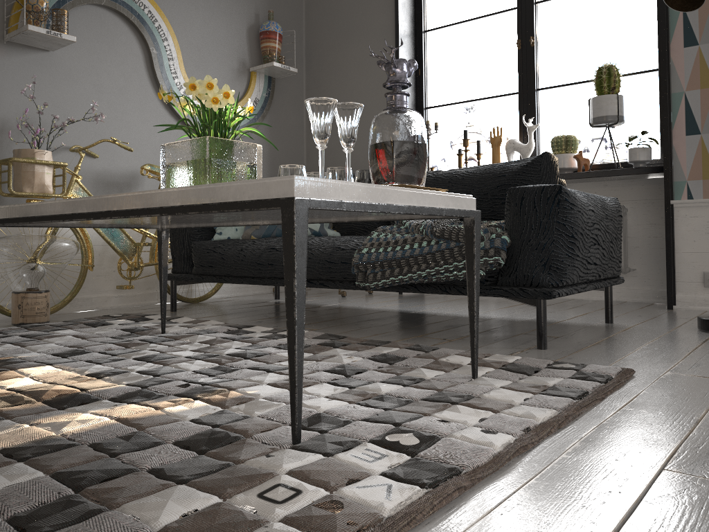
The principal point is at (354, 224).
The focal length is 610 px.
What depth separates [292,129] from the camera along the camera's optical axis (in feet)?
16.4

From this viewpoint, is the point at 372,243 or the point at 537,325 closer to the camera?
the point at 537,325

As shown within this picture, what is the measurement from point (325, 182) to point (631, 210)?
3.16 meters

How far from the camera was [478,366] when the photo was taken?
181 cm

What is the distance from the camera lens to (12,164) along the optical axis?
317 centimetres

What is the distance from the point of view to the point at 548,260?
2166 mm

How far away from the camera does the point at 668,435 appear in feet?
3.90

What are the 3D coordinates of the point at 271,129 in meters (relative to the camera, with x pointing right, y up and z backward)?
(-0.66, 0.74, -4.82)

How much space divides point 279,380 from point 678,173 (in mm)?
2731

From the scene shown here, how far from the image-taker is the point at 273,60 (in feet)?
15.1

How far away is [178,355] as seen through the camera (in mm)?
2016

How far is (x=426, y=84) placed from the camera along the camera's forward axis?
15.3 ft

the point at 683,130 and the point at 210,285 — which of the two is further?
the point at 210,285

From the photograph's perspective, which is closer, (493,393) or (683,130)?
(493,393)

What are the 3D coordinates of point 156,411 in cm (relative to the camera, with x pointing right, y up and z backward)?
(-42, -40, -132)

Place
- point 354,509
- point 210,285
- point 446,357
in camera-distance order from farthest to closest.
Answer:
point 210,285
point 446,357
point 354,509

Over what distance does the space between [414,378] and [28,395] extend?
965 mm

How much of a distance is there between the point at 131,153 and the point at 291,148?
1.46 m

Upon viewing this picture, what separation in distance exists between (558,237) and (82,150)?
2561mm

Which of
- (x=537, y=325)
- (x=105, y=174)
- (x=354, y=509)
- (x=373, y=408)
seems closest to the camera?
(x=354, y=509)

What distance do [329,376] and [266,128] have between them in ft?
11.0

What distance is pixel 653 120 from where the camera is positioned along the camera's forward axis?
32.0m

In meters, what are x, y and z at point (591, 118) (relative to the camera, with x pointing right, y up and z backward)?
(1.41, 0.63, -3.64)
